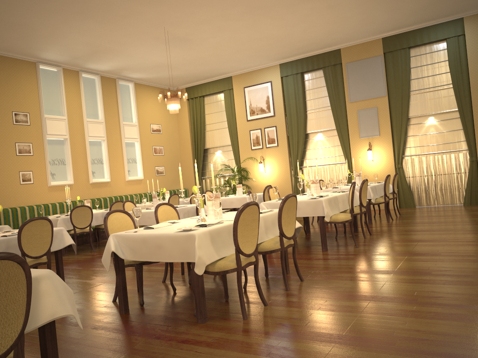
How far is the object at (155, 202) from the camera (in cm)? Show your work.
Endpoints: (152, 194), (154, 208)
True size ≈ 27.2 cm
Size in the image = √((154 − 152)² + (208 − 194)²) = 14 px
Focal length ≈ 410 px
Depth = focal length × true size / size in the image = 410 × 27.2 / 14 = 796.6 cm
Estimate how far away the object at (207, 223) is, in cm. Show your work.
Endpoints: (195, 226), (223, 220)
True size ≈ 26.5 cm
Size in the image = √((223 − 195)² + (226 − 220)²) = 29 px
Depth = focal length × true size / size in the image = 410 × 26.5 / 29 = 374.7 cm
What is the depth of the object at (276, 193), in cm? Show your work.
Endpoints: (273, 186), (277, 200)
True size ≈ 22.8 cm
Size in the image = √((277 − 273)² + (200 − 186)²) = 15 px
Depth = focal length × true size / size in the image = 410 × 22.8 / 15 = 623.2 cm
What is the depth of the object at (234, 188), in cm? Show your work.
Endpoints: (234, 180), (234, 194)
True size ≈ 34.7 cm
Size in the image = 194 − 180 = 14 px
Depth = focal length × true size / size in the image = 410 × 34.7 / 14 = 1016.2 cm
